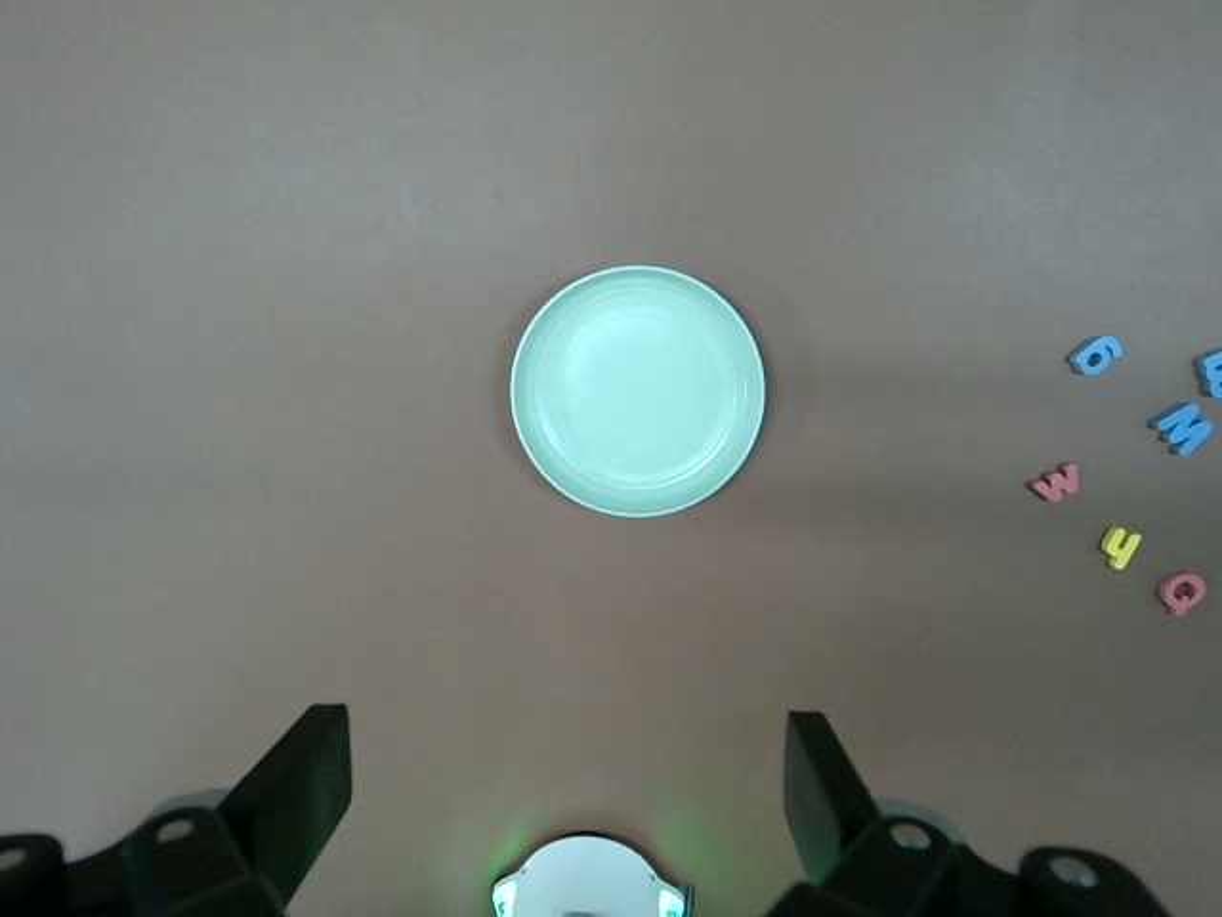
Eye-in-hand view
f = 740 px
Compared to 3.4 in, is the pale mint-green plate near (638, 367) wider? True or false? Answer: true
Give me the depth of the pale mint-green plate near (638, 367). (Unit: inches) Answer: Maybe 23.5 in.
